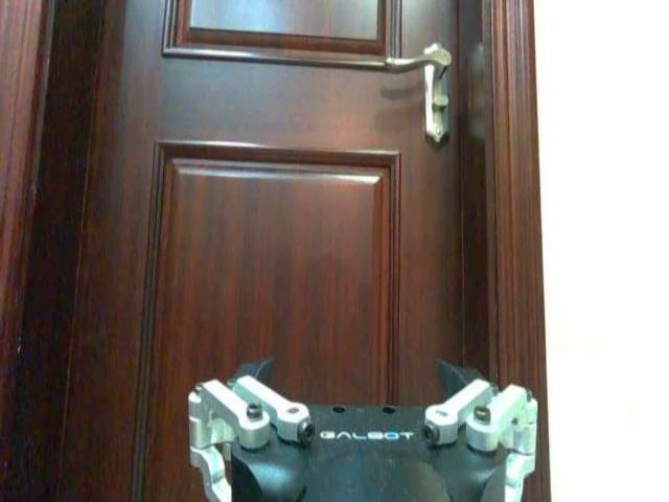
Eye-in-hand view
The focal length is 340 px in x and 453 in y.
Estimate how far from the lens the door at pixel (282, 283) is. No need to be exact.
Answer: 60 centimetres
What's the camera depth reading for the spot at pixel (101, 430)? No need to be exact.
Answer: 56 centimetres
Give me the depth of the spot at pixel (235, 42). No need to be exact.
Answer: 64 centimetres
